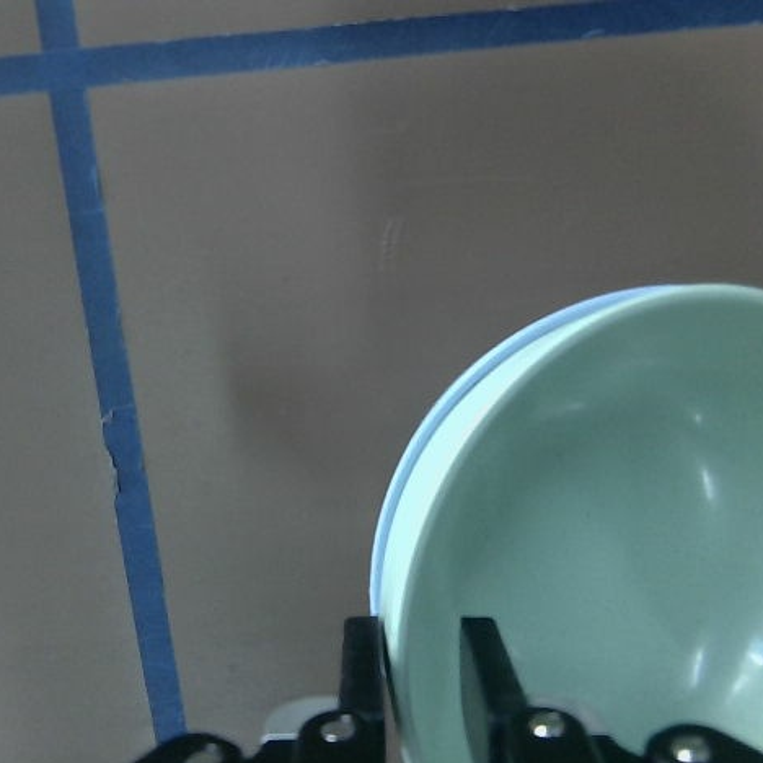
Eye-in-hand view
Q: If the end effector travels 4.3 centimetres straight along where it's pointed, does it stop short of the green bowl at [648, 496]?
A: Yep.
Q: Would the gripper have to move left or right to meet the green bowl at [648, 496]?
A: right
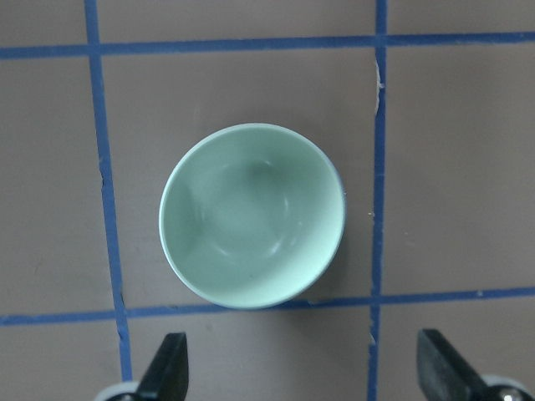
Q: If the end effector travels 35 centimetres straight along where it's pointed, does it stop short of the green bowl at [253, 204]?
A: Nope.
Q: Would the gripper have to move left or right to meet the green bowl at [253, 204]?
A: left
